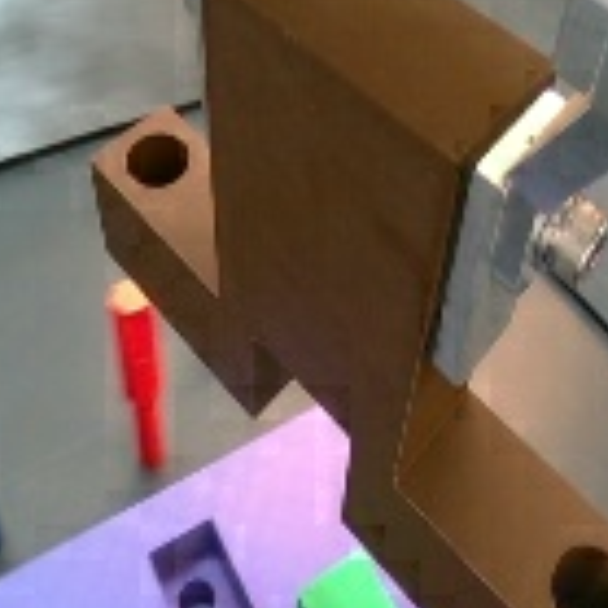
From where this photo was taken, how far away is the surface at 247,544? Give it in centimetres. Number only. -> 32.8
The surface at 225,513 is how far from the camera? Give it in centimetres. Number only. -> 33.8
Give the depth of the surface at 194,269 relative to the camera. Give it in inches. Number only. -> 7.8
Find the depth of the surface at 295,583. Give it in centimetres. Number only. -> 31.7
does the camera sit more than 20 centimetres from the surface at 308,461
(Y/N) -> Y
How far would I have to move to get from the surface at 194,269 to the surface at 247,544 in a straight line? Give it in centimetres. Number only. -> 16.1
